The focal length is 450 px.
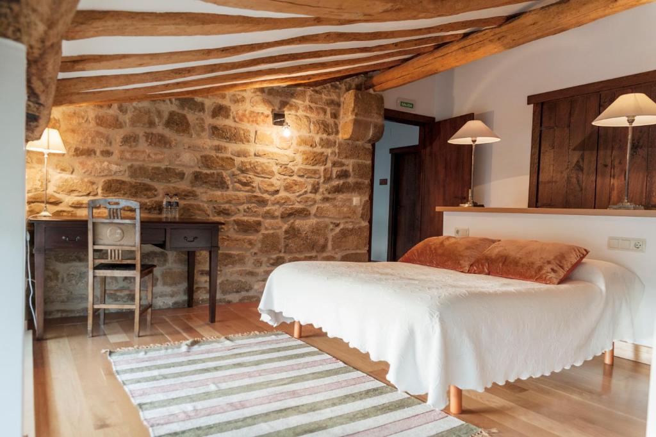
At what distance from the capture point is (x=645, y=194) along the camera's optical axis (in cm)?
387

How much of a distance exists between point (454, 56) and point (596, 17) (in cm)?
117

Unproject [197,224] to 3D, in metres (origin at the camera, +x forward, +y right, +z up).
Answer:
(3.50, -1.02, -0.05)

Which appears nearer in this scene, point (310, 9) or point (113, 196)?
point (310, 9)

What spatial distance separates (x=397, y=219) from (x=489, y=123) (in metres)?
2.67

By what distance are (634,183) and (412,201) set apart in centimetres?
364

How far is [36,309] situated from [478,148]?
472 centimetres

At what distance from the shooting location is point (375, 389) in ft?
7.63

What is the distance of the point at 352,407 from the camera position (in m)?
2.10

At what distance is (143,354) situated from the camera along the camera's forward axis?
2.76 meters

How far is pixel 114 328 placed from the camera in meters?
3.38

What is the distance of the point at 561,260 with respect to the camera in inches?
104

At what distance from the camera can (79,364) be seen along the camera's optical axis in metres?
2.58

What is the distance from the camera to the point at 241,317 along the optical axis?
3863mm

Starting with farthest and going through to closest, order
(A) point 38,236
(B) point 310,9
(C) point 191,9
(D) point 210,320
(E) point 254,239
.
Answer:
(E) point 254,239, (D) point 210,320, (A) point 38,236, (B) point 310,9, (C) point 191,9

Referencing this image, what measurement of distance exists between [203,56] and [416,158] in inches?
204

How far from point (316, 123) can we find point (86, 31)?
3.44 meters

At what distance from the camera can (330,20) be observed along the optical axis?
8.57ft

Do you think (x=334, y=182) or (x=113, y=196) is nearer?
(x=113, y=196)

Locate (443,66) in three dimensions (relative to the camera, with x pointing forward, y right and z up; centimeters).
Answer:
(425, 110, 145)

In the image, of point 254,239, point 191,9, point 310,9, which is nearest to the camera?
point 191,9

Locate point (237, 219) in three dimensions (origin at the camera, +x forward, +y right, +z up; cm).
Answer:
(445, -90, -1)

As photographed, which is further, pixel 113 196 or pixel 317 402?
pixel 113 196
